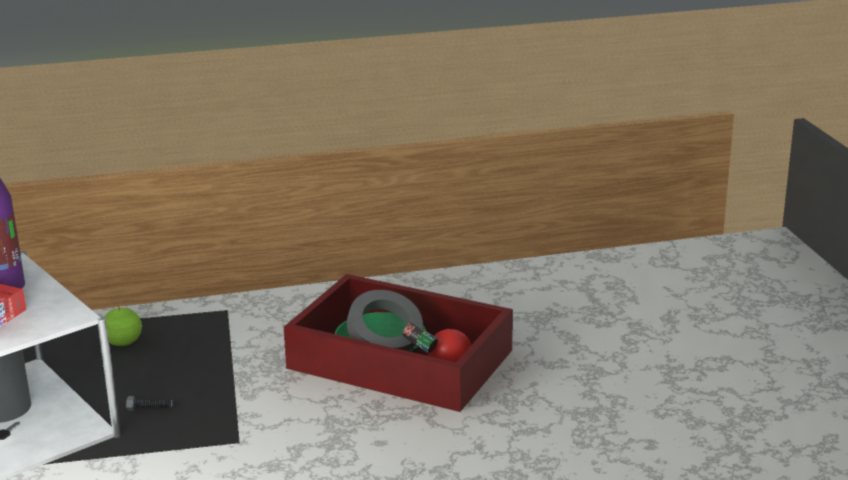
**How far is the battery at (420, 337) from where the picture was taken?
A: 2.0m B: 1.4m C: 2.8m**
A: 2.0m

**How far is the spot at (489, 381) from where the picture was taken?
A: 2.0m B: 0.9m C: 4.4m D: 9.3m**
A: 2.0m

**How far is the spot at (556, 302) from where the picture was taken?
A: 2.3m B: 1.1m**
A: 2.3m

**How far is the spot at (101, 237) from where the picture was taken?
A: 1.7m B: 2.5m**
B: 2.5m

